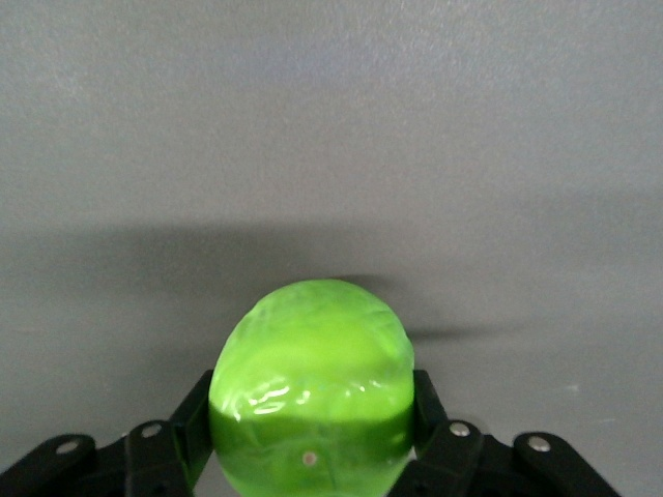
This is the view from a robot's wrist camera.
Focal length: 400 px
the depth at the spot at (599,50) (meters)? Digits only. 0.145
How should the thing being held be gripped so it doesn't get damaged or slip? Hold it gently but evenly from both sides, since its surface looks smooth and shiny and could slip.
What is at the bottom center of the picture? A shiny, rounded green object, possibly an apple
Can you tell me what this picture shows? A glossy, rounded bright green object is held between two black gripper fingers against a plain grey surface.
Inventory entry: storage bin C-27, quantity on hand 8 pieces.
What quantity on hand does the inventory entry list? The entry lists 8 pieces on hand.
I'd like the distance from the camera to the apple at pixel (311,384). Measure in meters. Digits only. 0.115
